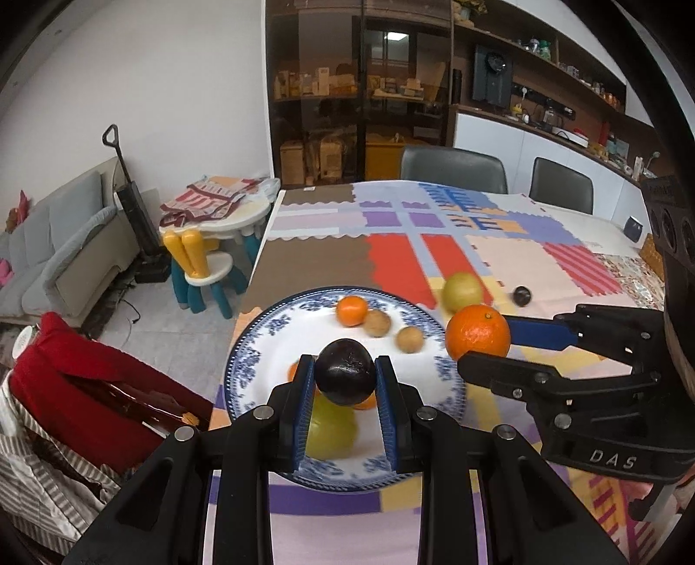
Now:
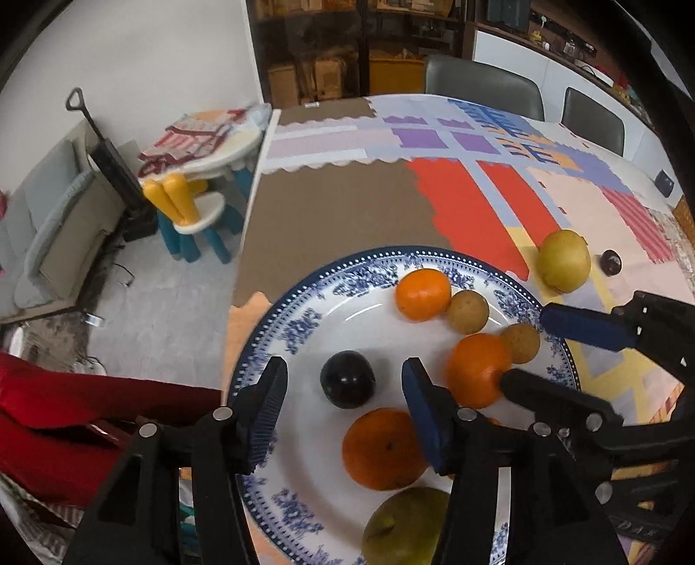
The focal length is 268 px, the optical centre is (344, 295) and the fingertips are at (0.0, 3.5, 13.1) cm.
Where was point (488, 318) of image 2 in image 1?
[391, 326]
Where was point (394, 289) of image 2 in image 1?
[335, 308]
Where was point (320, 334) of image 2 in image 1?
[289, 327]
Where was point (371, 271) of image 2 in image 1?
[323, 298]
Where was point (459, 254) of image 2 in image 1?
[380, 291]
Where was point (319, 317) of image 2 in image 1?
[289, 319]
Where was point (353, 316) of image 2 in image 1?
[309, 321]
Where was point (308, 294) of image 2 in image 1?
[285, 307]
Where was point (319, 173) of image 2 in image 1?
[305, 243]
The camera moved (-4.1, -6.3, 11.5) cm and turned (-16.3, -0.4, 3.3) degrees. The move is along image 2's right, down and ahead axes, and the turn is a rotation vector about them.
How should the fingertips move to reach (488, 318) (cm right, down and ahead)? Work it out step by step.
In image 1: (391, 326)
Lens distortion: too large to triangulate
Estimated depth ≈ 15.6 cm
Right of the camera ≈ 9.4 cm
Down from the camera ≈ 1.5 cm
Offset = (right, down, depth) - fingertips = (9.4, 1.5, 15.6) - (0.0, 3.5, 13.1) = (9.4, -2.0, 2.5) cm
Would the fingertips close on that exact spot? no
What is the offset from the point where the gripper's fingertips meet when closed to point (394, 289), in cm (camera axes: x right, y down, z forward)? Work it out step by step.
In image 1: (335, 308)
Lens distortion: small
With the camera's turn undone = (335, 308) rotated by (16.3, 0.4, -3.3) degrees = (335, 231)
Shift in x = 335 - 394 = -59 px
Pixels from centre = 335 - 344 = -9 px
Depth = (focal length × move right - pixels from centre × move ahead) / shift = (268 × (-4.1) - (-9) × 11.5) / (-59) = (-1098.8 - (-103.5)) / (-59) = -995.3 / (-59) = 16.9 cm
Right of the camera = (x - centre x) × depth / focal length = (394 - 344) × 16.9 / 268 = 3.2 cm
Down from the camera = (y - centre y) × depth / focal length = (289 - 295) × 16.9 / 268 = -0.4 cm
Offset = (right, down, depth) - fingertips = (3.2, -0.4, 16.9) - (0.0, 3.5, 13.1) = (3.2, -3.9, 3.8) cm
Would the fingertips close on that exact spot? no
